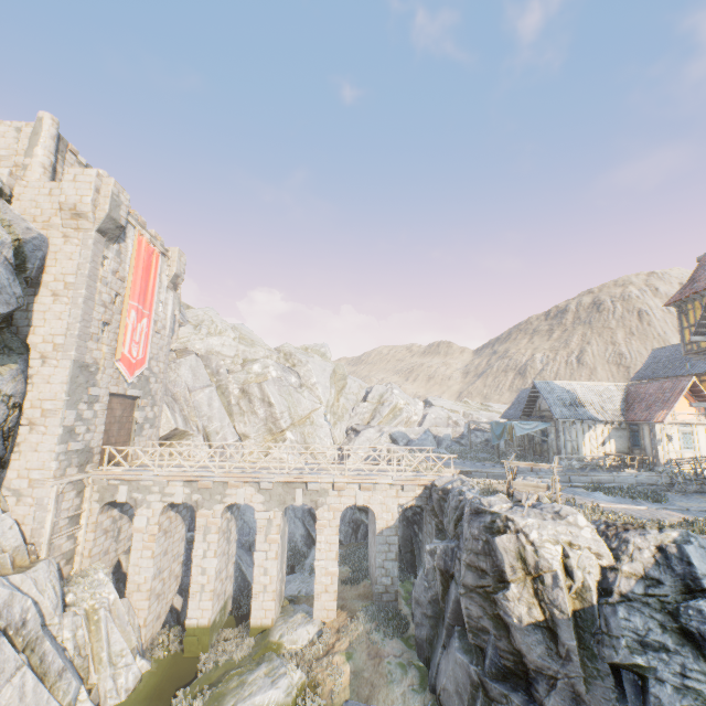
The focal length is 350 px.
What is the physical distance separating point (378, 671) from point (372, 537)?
6.26m

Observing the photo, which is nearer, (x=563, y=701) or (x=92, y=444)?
(x=563, y=701)

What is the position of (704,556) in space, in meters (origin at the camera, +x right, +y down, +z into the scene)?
(8.49, 4.92, 8.53)

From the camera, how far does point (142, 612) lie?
55.2 ft

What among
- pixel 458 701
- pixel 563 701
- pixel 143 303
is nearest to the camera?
pixel 563 701

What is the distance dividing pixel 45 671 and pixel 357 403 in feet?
109

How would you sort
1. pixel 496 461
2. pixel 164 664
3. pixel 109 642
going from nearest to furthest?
pixel 109 642, pixel 164 664, pixel 496 461

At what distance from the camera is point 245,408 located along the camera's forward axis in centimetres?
3419

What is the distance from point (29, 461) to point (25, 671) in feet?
26.1

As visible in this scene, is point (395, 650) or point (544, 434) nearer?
point (395, 650)

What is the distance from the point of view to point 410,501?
18.3 meters

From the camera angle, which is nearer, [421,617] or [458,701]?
[458,701]

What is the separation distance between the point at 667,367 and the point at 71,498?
137ft

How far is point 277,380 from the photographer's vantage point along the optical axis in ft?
121

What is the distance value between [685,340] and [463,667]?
785 inches

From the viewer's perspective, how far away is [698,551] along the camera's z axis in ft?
28.2

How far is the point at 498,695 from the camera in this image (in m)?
9.89

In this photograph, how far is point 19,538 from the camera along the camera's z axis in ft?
45.9

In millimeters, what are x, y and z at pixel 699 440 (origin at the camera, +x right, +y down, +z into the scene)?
(23603, 5966, 24016)

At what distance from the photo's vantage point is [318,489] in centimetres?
1803

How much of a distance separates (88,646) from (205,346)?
77.7 ft

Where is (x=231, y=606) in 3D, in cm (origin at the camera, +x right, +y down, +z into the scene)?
(-700, 1453, 2027)

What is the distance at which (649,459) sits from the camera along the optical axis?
23672 mm
